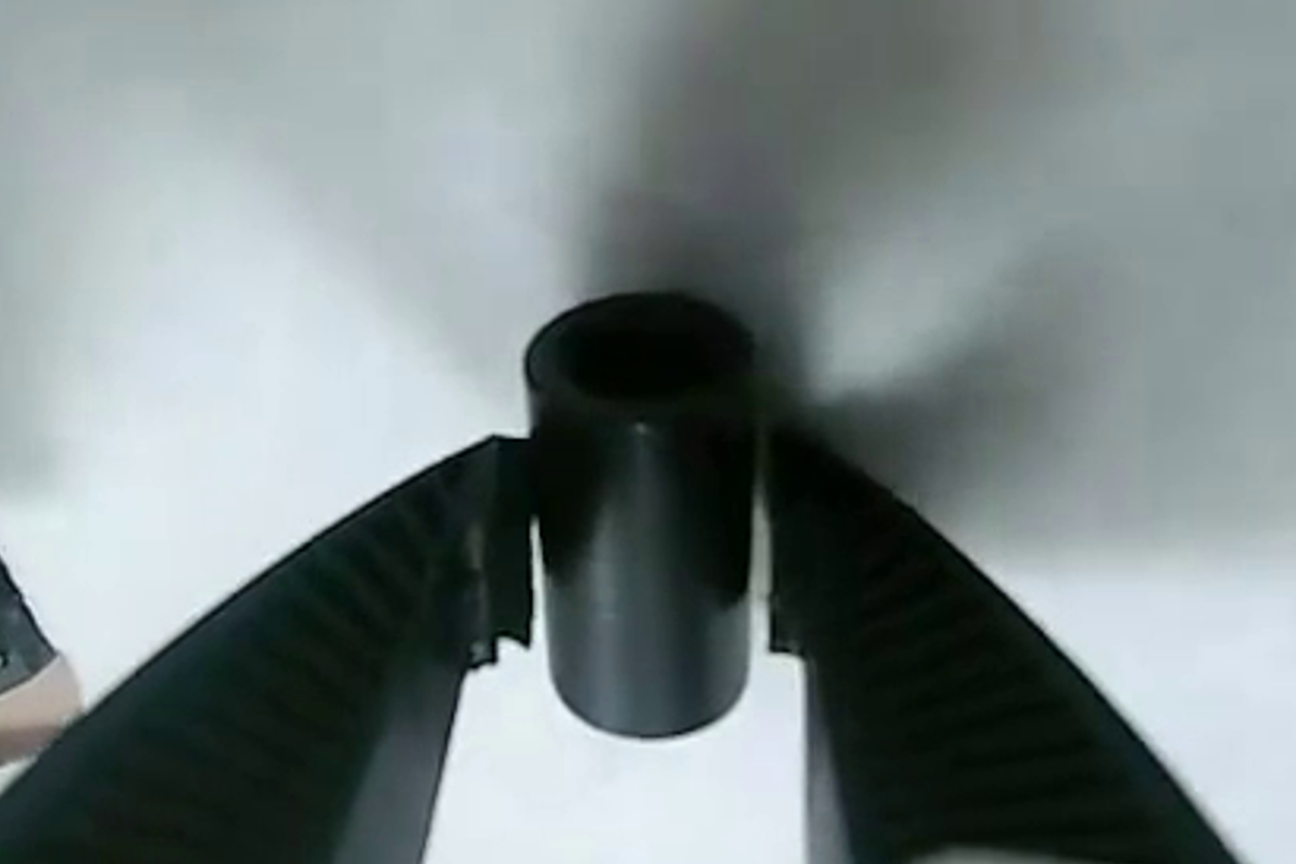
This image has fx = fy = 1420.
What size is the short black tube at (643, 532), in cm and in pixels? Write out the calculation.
Physical size ≈ 4.2 cm
Endpoints: (643, 294), (643, 739)
Size in the image = 739 - 294 = 445 px
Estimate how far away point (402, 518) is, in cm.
12.0
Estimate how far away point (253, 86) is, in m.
0.143
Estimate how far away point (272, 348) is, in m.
0.163
